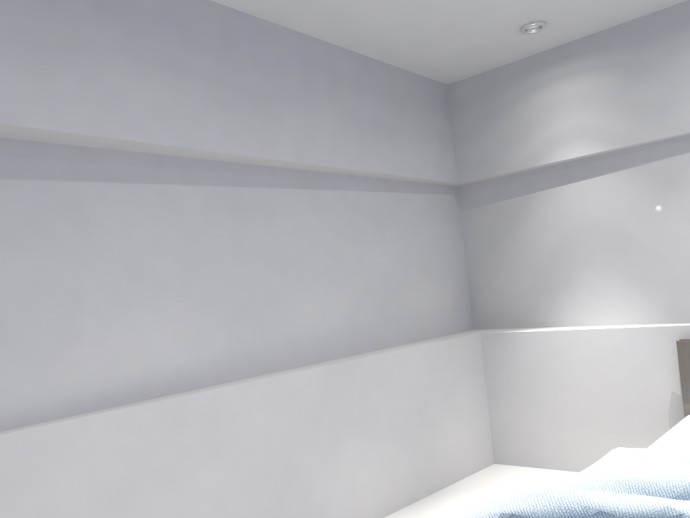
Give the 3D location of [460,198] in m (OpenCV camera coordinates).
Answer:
(0.89, -0.46, 4.58)

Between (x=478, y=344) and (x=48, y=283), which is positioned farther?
(x=478, y=344)

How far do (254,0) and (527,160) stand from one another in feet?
7.01

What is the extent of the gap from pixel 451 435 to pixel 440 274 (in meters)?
1.12

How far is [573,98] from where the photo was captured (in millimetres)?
3876

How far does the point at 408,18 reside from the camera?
130 inches

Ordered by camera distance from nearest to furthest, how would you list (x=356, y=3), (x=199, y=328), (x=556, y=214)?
(x=199, y=328), (x=356, y=3), (x=556, y=214)

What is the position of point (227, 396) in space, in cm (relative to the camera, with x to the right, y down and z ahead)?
(-54, 63, 276)

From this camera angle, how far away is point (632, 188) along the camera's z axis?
146 inches

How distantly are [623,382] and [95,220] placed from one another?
309 cm

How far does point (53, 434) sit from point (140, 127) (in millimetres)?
1270

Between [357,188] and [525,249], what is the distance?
1.34 m

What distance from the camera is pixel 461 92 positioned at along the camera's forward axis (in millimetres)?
4421

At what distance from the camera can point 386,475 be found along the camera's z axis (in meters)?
3.41

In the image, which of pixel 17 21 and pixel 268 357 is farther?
pixel 268 357

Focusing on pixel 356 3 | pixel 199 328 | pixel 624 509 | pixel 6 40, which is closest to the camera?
pixel 624 509

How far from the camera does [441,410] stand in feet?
12.5

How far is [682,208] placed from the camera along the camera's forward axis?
3.53 metres

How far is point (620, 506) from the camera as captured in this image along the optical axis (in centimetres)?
178

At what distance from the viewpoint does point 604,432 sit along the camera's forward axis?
12.1 feet

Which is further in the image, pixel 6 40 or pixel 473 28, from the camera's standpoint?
pixel 473 28

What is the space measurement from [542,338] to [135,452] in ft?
8.61

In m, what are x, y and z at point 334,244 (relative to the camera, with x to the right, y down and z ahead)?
(-0.06, -0.09, 3.55)
